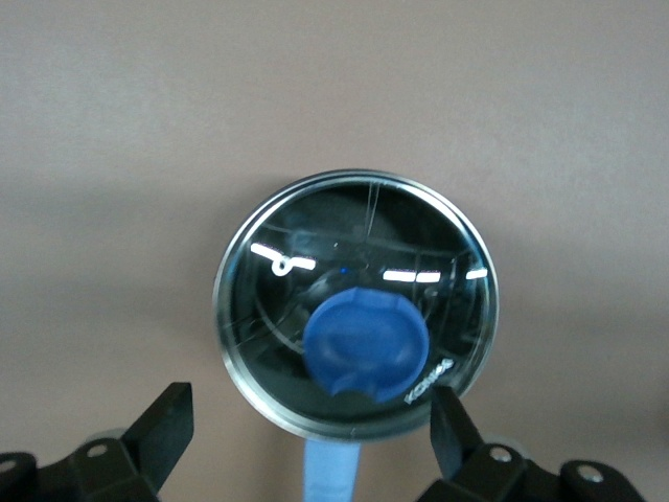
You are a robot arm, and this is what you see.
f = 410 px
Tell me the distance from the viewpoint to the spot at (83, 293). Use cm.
Estimated at 32.4 centimeters.

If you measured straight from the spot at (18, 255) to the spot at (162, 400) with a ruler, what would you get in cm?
Estimated: 27.3 centimeters.

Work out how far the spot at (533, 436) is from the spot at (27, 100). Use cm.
Best guess: 49.2 centimeters.

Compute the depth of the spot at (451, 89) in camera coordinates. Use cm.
It's about 30.3 centimeters away.

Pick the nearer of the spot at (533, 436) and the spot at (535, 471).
The spot at (535, 471) sits closer.

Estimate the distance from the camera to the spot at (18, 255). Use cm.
Around 31.8 centimeters.

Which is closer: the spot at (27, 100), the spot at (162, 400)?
The spot at (162, 400) is nearer the lens.

